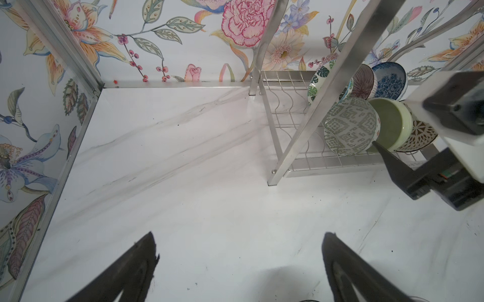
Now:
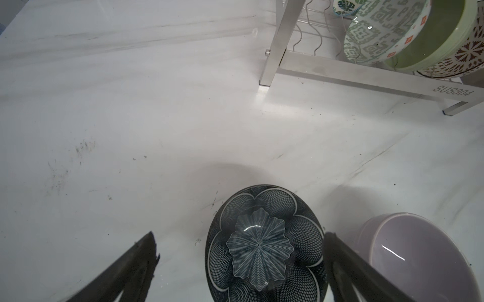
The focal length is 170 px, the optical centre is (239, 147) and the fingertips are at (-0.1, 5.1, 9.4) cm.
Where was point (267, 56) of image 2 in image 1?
[274, 173]
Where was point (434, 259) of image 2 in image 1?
out of view
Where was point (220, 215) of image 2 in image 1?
out of view
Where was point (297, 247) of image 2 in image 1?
out of view
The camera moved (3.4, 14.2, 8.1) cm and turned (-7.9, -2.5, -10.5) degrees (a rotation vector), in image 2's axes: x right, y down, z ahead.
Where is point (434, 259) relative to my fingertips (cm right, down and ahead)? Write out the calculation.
In image 1: out of view, so can't triangulate
Depth ≈ 18.9 cm
Right of the camera ≈ 21.7 cm
Down from the camera ≈ 11.7 cm
Offset = (right, down, depth) - fingertips = (21.7, 11.7, 18.9) - (-0.1, 5.1, 9.4) = (21.8, 6.6, 9.5) cm
If I closed now, would that point be between the fingertips? no
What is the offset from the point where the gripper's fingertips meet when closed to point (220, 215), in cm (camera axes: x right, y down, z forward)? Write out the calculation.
In image 1: out of view, so can't triangulate
Depth ≈ 16.3 cm
Right of the camera ≈ -1.8 cm
Down from the camera ≈ 6.1 cm
Offset = (right, down, depth) - fingertips = (-1.8, 6.1, 16.3) - (-0.1, 5.1, 9.4) = (-1.7, 1.0, 6.9) cm
If I closed now, would that point be between the fingertips? no
